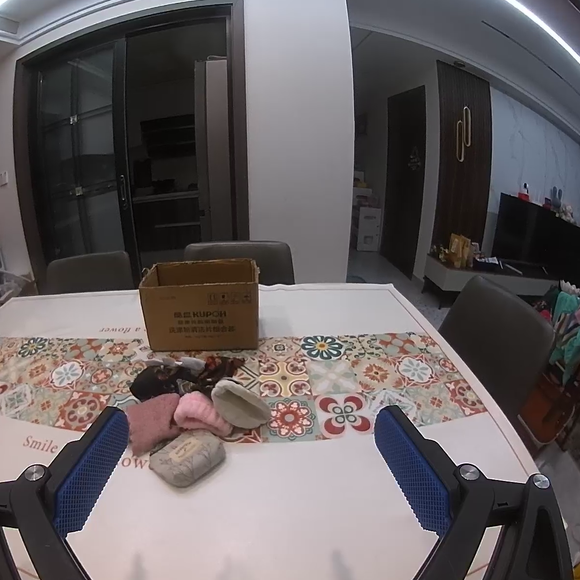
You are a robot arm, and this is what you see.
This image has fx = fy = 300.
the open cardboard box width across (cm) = 23
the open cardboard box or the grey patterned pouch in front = grey patterned pouch
